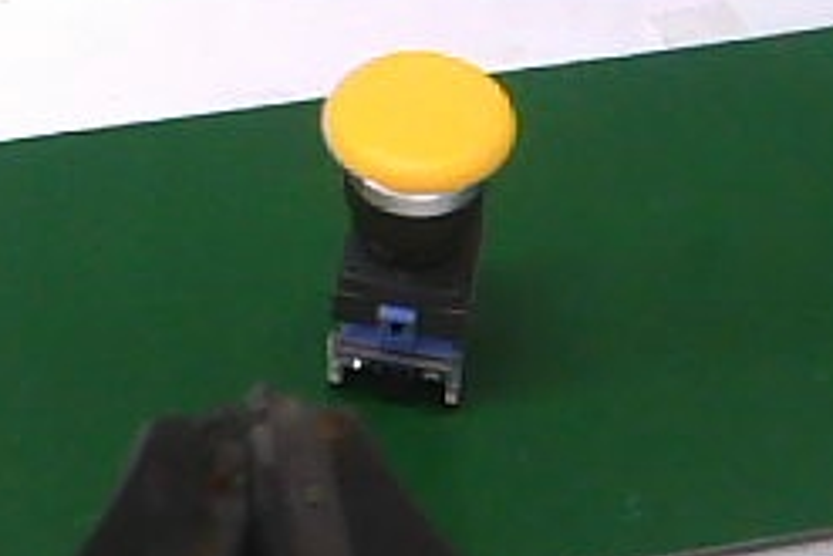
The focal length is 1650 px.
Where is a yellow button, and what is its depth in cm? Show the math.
Location: (419, 119)
Edges: (325, 122), (514, 122)
Size in the image = 514 - 325 = 189 px
Physical size: about 3.6 cm
Distance = focal length * physical size / size in the image = 1650 * 3.6 / 189 = 31.4 cm
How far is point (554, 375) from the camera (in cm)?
37.2
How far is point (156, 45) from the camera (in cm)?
55.9
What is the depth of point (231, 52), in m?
0.56
